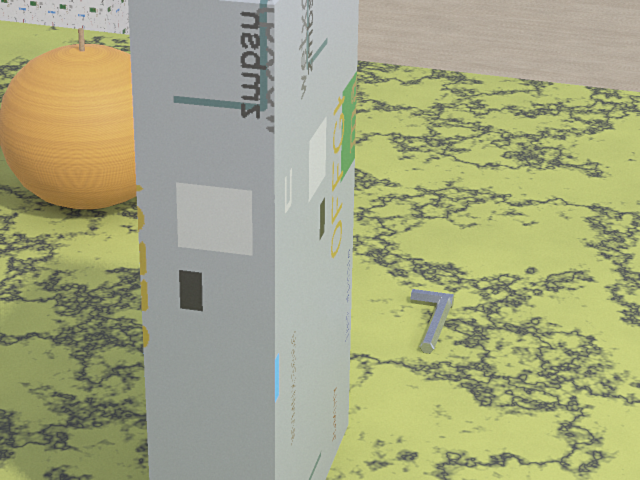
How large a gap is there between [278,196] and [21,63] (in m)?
0.520

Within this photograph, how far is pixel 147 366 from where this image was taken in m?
0.415

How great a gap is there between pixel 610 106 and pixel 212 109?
1.582 feet

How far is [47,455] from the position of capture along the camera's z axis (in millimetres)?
508

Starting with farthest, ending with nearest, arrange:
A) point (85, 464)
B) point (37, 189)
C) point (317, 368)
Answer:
point (37, 189), point (85, 464), point (317, 368)

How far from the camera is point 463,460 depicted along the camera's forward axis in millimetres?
509

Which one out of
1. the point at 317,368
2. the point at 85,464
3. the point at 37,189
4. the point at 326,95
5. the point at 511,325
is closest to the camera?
the point at 326,95

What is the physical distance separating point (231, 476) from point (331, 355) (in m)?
0.071

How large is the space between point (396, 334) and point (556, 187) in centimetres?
16.8

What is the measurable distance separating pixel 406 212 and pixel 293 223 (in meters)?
0.287

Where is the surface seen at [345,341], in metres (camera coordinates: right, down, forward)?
(0.009, 0.034, 0.503)

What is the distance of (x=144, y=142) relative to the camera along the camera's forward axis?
386 mm

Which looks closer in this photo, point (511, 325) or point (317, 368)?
point (317, 368)

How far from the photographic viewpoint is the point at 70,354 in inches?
22.43

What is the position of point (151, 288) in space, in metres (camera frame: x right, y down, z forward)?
(-0.046, 0.013, 0.404)

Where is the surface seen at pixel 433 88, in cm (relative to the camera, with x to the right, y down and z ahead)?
(6.4, -8.5, 84.2)

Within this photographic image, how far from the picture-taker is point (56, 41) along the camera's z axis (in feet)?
2.983

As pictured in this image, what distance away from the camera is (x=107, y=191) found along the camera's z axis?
2.174ft

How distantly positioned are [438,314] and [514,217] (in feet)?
0.368

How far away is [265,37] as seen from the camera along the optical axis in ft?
1.199

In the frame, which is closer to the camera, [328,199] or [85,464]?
[328,199]

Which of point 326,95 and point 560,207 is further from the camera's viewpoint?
point 560,207

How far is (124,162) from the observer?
65.5 cm
